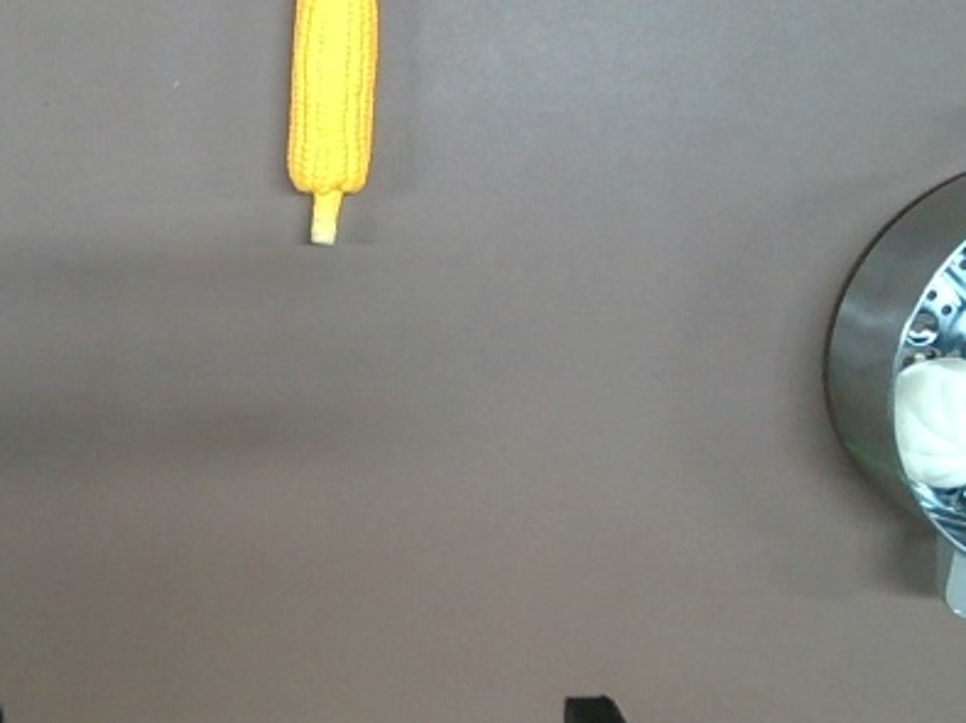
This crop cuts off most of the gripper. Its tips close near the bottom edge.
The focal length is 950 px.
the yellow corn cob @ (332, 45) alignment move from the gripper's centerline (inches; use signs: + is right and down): (0, -8)
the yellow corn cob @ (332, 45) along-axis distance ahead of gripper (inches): 15
